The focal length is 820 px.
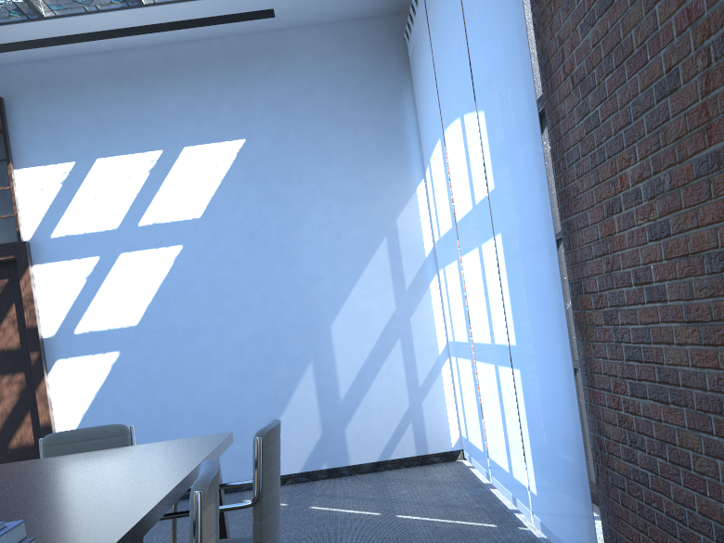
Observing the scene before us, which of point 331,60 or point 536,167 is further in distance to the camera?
point 331,60

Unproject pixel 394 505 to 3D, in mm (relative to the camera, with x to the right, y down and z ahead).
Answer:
(234, 1660, 5737)

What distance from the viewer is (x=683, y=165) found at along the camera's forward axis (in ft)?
7.77

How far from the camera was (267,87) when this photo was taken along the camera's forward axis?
741 centimetres

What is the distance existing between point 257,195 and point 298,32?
148cm

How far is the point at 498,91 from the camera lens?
4.16 metres

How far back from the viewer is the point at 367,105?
7.42m

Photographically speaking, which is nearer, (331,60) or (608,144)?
(608,144)

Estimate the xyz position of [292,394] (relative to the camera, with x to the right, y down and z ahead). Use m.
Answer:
(-0.61, 1.09, 7.21)

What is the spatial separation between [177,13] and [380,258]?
8.57 ft

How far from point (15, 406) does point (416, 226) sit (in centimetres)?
389

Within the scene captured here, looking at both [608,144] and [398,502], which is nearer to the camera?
[608,144]

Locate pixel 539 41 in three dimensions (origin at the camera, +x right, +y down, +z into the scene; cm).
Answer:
(76, -99, 363)

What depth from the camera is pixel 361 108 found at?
292 inches

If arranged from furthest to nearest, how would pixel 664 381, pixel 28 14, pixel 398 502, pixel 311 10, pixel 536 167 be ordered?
pixel 311 10, pixel 28 14, pixel 398 502, pixel 536 167, pixel 664 381

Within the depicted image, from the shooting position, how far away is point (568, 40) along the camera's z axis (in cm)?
325

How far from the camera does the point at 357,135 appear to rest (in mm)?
7403

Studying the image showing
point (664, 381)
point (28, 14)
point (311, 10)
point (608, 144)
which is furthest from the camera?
point (311, 10)

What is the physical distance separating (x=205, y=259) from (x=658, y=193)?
5.24 meters

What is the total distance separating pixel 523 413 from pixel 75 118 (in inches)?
193

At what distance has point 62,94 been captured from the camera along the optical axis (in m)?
7.35

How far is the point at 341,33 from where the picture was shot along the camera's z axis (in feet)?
24.5

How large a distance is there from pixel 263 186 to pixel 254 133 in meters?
0.47
